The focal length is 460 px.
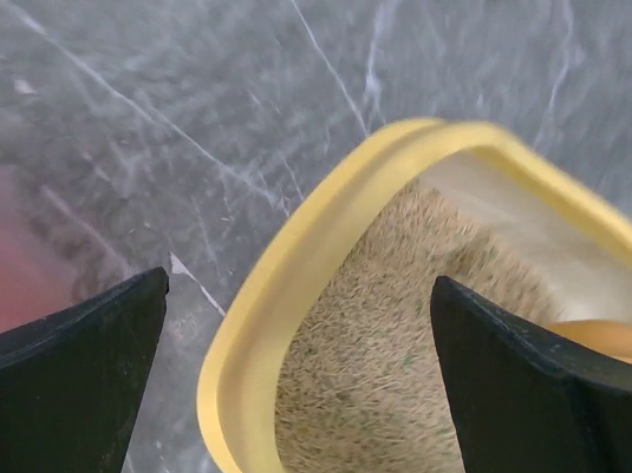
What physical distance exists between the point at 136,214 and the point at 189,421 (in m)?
0.168

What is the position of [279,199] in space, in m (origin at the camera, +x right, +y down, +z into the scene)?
(-0.031, -0.031, 0.389)

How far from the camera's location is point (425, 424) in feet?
1.174

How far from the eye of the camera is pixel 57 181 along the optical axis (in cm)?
36.6

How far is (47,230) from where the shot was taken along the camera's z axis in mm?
360

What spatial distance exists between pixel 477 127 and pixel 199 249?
0.759 feet

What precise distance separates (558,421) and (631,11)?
0.554 metres

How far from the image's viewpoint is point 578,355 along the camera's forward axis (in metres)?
0.084

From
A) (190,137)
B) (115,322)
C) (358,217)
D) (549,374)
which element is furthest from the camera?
(190,137)

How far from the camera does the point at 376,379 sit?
358 millimetres

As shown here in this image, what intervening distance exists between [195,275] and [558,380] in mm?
328

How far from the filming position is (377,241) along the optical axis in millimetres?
374

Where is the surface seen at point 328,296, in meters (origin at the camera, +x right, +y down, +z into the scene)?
(0.010, 0.046, 0.358)

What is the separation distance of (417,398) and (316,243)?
0.598 feet

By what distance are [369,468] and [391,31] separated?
0.375 m

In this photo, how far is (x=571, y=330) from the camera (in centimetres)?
25.2

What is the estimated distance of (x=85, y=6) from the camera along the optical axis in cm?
39.0

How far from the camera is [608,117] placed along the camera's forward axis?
444mm

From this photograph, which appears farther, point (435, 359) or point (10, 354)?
point (435, 359)

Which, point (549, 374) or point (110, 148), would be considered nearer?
point (549, 374)

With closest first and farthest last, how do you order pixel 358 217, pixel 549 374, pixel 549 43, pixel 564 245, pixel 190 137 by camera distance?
pixel 549 374
pixel 358 217
pixel 564 245
pixel 190 137
pixel 549 43

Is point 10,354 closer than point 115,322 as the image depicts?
Yes

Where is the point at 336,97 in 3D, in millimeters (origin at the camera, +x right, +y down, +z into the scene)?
(18, -124, 409)
